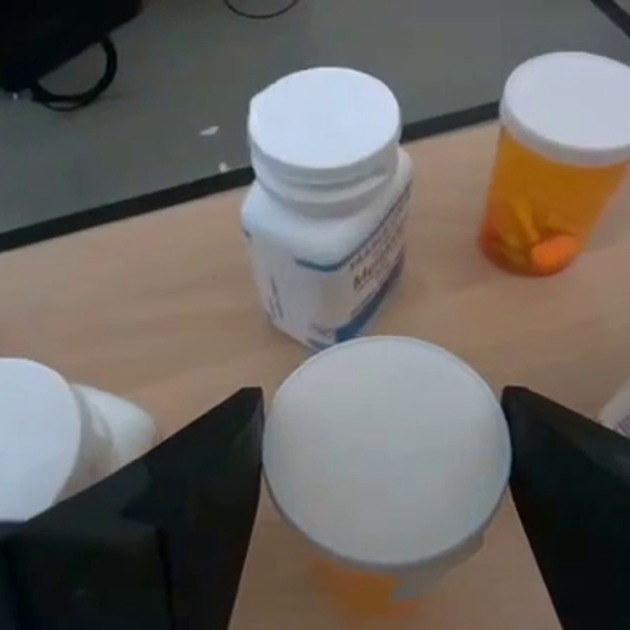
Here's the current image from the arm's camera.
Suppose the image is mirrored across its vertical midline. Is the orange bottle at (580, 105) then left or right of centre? left
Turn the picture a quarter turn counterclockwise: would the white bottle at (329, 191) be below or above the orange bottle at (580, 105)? below
